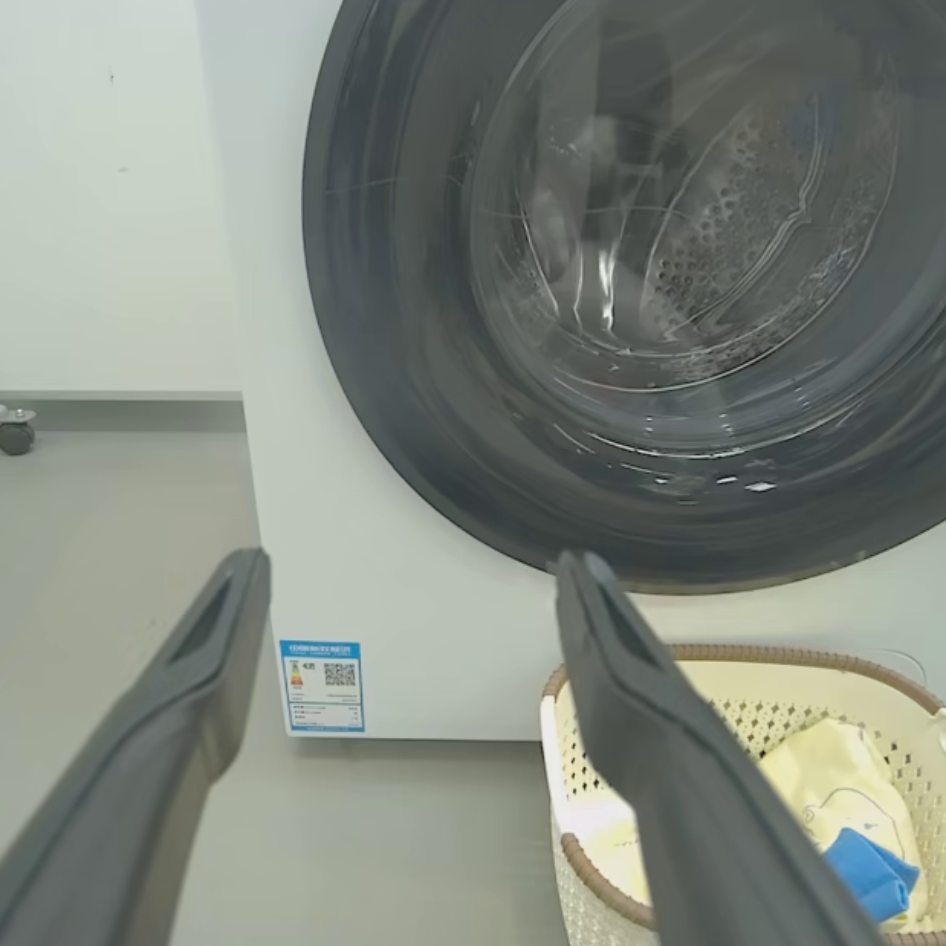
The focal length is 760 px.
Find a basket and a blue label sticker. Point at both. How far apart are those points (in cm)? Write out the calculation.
Basket: pixel (774, 688), depth ~ 58.7 cm
Blue label sticker: pixel (320, 660), depth ~ 60.5 cm
Gap across the image ~ 35.7 cm
Depth gap = 60.5 - 58.7 = 1.8 cm
Total distance = sqrt(gap across the image**2 + depth gap**2) = sqrt(35.7**2 + 1.8**2) = 35.7 cm
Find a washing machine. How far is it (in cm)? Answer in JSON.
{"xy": [720, 207], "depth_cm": 47.9}
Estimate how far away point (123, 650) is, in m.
0.790
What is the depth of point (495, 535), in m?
0.501
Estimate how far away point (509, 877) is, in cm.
56.5
